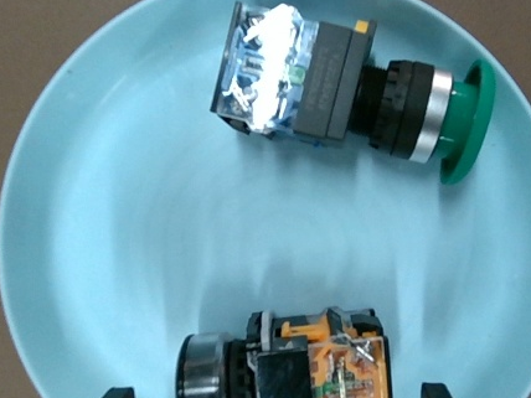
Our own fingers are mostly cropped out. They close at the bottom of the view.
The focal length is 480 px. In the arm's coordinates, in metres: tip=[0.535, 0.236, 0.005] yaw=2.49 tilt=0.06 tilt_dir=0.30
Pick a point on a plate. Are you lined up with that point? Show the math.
Plate: pixel (156, 226)
Spot straight below the gripper: (281, 395)
Offset right in the image: about -0.044 m
Offset up in the image: about 0.057 m
Image right, in the arm's axes = (cos(yaw), sin(yaw)) = (cos(2.49), sin(2.49)) = (-0.795, 0.606)
Image up, in the arm's axes = (-sin(yaw), cos(yaw)) = (-0.606, -0.795)
Move = offset right * image right + offset up * image up = -0.044 * (-0.795, 0.606) + 0.057 * (-0.606, -0.795) = (0.000, -0.072) m
Goal = tip + move = (0.535, 0.236) + (0.000, -0.072) = (0.535, 0.164) m
Distance to move = sqrt(0.000^2 + (-0.072)^2) = 0.072 m
Lined up (within 0.02 m)? 0.072 >= 0.02, so no
